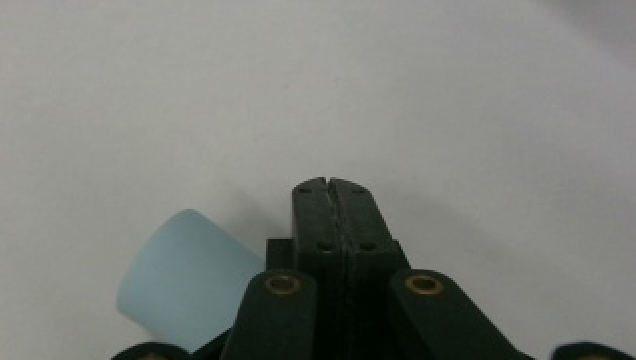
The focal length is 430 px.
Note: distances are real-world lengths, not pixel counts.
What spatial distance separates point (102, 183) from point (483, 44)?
0.133 meters

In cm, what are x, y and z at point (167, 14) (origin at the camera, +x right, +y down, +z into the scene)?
(-5.3, -5.8, 15.0)

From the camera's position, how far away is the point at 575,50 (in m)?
0.150

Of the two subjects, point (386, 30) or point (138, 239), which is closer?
point (138, 239)

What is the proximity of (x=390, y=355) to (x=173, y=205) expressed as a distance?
8.1 cm

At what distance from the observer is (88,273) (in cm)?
12.2

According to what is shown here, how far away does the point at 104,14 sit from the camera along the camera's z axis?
0.491 ft

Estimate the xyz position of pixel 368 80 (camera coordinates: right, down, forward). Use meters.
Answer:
(0.016, -0.033, 0.145)

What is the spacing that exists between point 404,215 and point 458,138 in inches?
1.22

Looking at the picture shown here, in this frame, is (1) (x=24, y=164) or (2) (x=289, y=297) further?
(1) (x=24, y=164)

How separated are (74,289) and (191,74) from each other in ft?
0.251

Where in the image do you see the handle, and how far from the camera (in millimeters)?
[181,283], 109 millimeters

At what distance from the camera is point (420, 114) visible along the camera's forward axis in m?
0.141

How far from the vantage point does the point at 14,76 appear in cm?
14.1

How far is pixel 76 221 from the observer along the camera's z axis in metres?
0.126

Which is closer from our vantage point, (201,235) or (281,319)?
(281,319)

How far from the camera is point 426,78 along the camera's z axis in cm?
14.5

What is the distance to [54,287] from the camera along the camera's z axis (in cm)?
12.0
